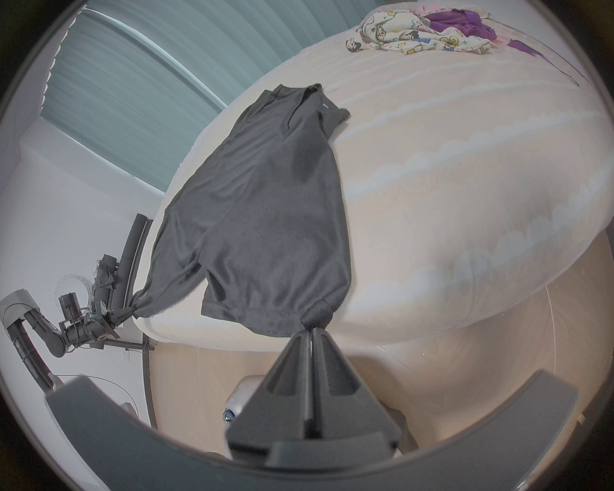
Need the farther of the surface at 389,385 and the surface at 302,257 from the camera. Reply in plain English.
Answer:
The surface at 389,385.
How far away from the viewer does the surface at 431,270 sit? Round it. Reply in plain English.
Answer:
About 8 cm from the camera.
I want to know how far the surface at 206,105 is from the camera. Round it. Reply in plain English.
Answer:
111 cm, roughly.
